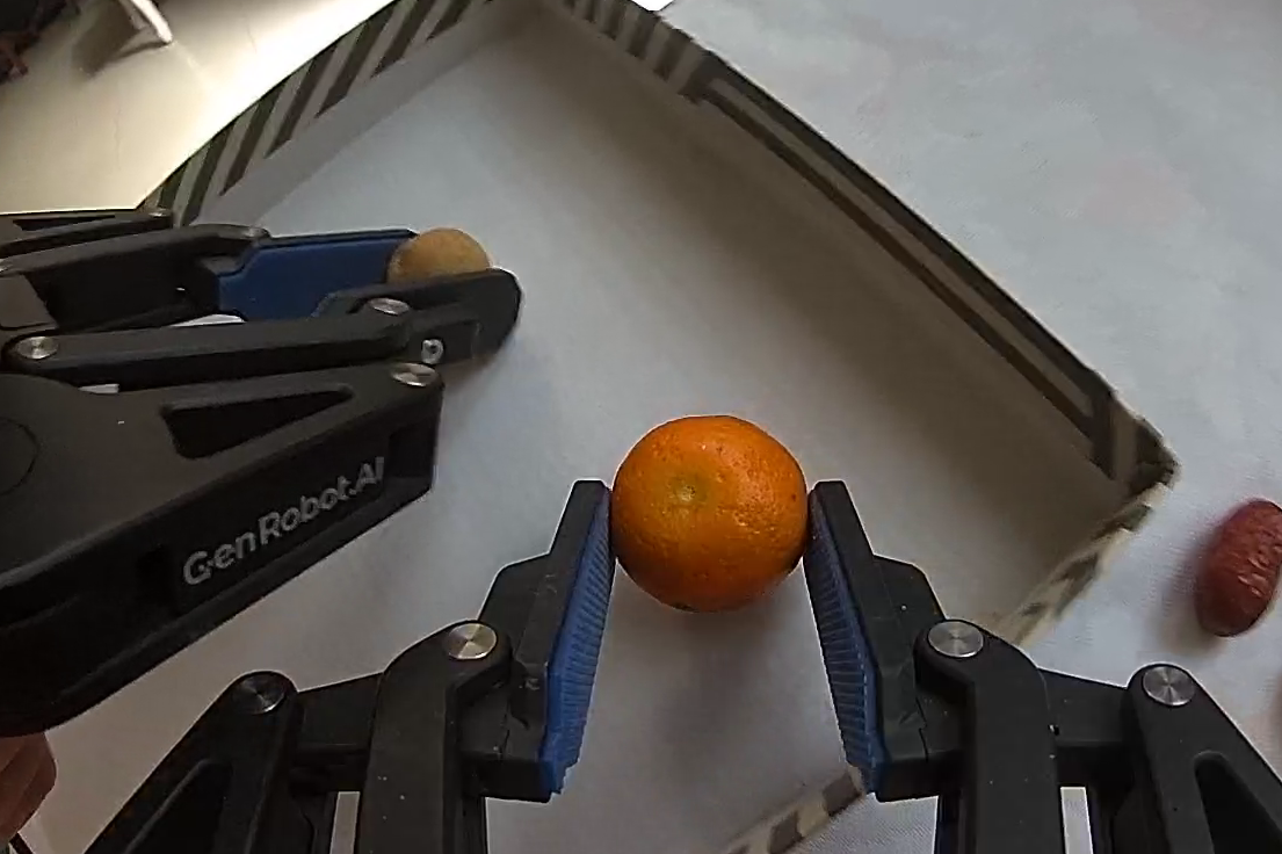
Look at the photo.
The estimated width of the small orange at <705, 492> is 3.1 centimetres.
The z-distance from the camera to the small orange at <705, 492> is 10.8 centimetres.
